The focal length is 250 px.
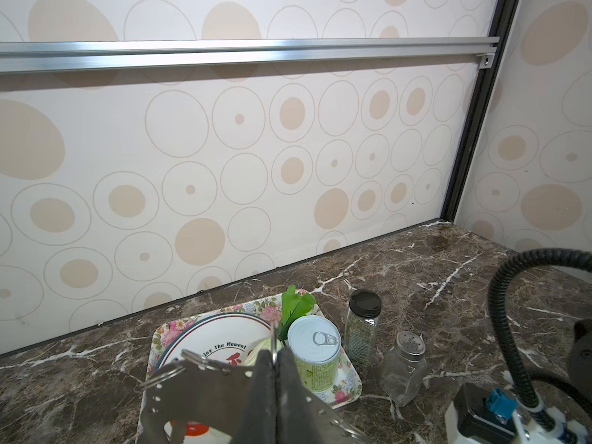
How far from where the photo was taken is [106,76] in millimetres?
346

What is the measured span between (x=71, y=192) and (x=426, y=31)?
2.533 ft

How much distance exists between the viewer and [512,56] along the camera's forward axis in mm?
656

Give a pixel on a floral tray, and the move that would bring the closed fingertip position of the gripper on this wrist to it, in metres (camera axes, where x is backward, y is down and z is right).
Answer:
(160,334), offset (-0.324, 0.135, -0.231)

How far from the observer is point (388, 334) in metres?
0.44

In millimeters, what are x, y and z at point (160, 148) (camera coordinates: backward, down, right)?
(-418, -121, -242)

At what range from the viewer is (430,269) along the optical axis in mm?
593

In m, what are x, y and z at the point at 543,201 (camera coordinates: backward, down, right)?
(-0.659, -0.047, 0.592)

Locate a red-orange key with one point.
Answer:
(192, 427)

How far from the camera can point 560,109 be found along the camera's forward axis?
60.5cm

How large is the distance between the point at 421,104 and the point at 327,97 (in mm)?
279

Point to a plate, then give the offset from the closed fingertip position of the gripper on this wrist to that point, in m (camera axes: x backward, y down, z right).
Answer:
(221, 334), offset (-0.321, 0.129, -0.120)

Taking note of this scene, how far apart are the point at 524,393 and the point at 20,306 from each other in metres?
0.69

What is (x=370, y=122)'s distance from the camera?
0.61 meters

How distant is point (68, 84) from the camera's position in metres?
0.33

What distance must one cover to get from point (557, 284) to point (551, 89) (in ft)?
1.31

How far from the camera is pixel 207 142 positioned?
17.83 inches

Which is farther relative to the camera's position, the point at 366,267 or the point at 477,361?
the point at 366,267

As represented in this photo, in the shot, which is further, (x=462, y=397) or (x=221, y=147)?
(x=221, y=147)
